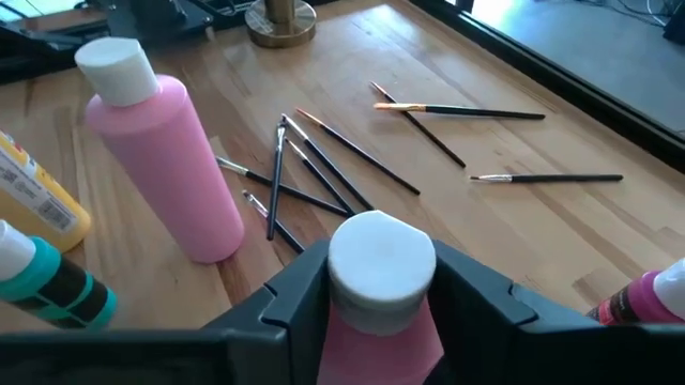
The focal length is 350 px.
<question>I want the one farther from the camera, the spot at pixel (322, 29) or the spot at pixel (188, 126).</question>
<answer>The spot at pixel (322, 29)</answer>
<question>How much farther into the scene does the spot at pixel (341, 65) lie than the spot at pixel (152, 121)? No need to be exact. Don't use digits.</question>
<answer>Two hundred seventy-one millimetres</answer>
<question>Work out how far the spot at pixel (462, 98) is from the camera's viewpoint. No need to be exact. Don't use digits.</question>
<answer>Three hundred ninety-five millimetres</answer>
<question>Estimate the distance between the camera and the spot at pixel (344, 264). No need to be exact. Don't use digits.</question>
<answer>Eighty-six millimetres</answer>
